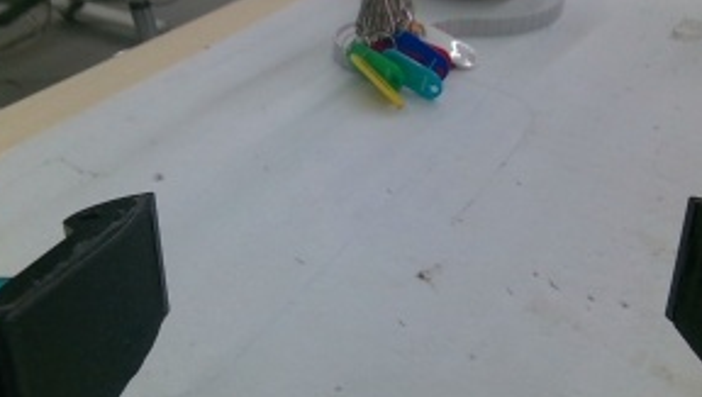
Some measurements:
point [30, 86] camera range	1.522 m
key tags (x, y)	[391, 71]
